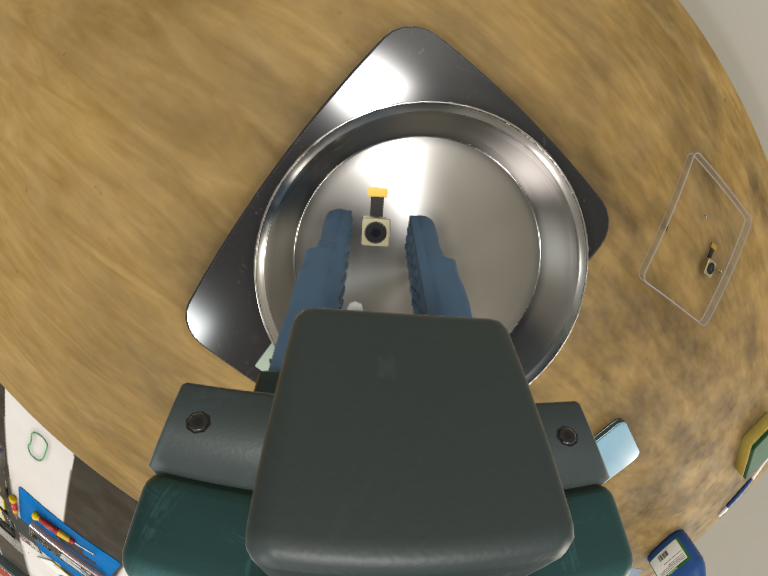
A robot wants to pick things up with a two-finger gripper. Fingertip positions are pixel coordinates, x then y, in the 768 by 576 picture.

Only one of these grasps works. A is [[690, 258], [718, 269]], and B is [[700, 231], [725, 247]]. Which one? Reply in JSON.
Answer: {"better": "A", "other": "misses"}

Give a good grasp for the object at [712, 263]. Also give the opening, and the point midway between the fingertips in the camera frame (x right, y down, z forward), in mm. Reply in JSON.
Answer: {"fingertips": [[691, 259], [717, 272]], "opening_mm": 43, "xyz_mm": [260, -18, 217]}

